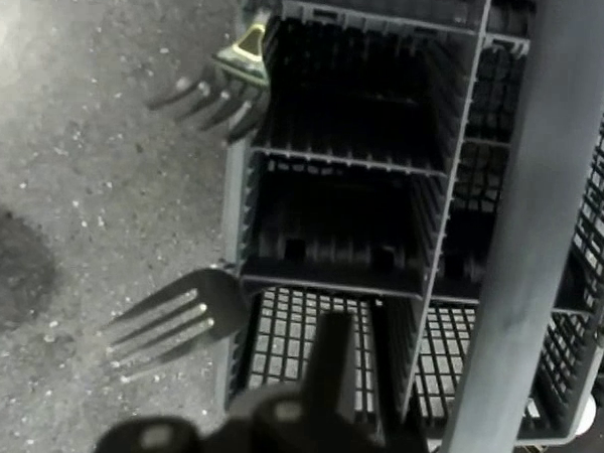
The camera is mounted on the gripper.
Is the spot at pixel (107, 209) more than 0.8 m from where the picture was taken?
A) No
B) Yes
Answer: A)
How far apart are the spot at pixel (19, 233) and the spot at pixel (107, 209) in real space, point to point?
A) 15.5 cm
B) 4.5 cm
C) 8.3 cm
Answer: B)
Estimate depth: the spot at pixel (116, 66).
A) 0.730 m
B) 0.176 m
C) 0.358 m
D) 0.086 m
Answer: C)
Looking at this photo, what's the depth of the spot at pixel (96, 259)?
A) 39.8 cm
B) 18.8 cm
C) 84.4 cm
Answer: A)
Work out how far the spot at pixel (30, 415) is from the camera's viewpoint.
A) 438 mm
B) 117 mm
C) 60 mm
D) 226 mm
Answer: A)
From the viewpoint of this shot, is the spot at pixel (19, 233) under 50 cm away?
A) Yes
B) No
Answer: A)
